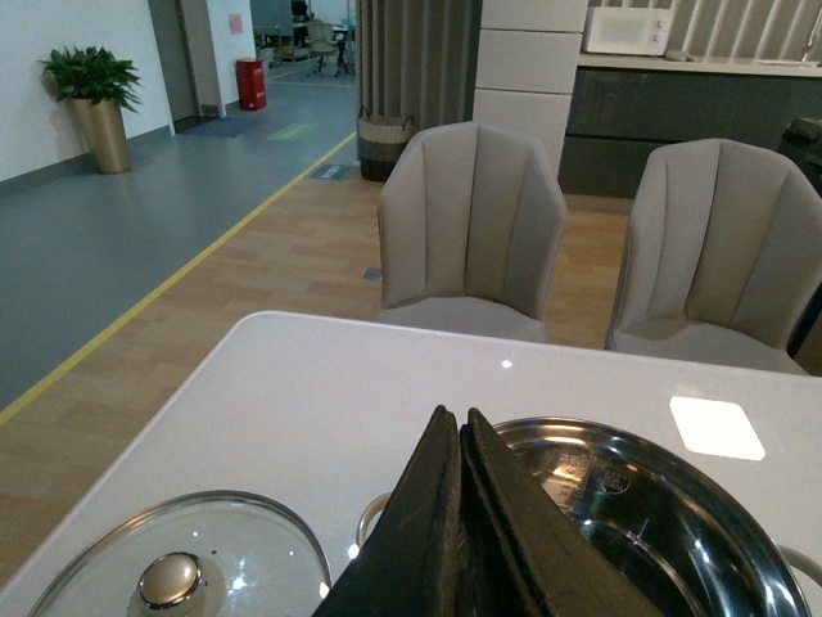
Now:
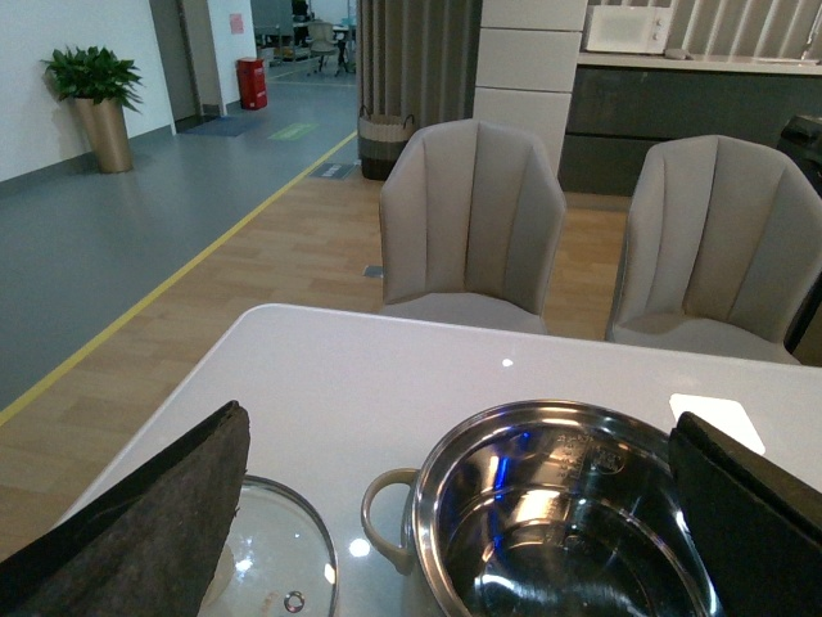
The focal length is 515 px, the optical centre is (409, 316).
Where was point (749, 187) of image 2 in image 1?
[752, 191]
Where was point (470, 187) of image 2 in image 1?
[470, 190]
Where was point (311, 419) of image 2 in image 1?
[307, 431]
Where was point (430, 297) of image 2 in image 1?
[430, 301]
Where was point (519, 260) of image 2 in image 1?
[519, 264]
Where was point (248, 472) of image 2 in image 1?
[240, 488]
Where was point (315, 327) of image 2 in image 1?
[312, 334]
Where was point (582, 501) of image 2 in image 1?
[587, 522]
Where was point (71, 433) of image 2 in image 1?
[66, 438]
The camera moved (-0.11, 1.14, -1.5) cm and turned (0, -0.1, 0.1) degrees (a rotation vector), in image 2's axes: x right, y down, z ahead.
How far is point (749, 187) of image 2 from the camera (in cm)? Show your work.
In image 1: (752, 191)
Lens distortion: small
Without the rotation = (752, 191) rotated by (0, 0.1, -0.1) degrees = (753, 190)
Shift in x = 753 − 749 = 4 px, too small to triangulate
Depth ≈ 126.0 cm
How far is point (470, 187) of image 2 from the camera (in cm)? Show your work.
In image 1: (470, 190)
Lens distortion: small
Without the rotation = (470, 190) rotated by (0, 0.1, -0.1) degrees = (471, 190)
Shift in y = 190 − 187 = 3 px, too small to triangulate
Depth ≈ 137.1 cm
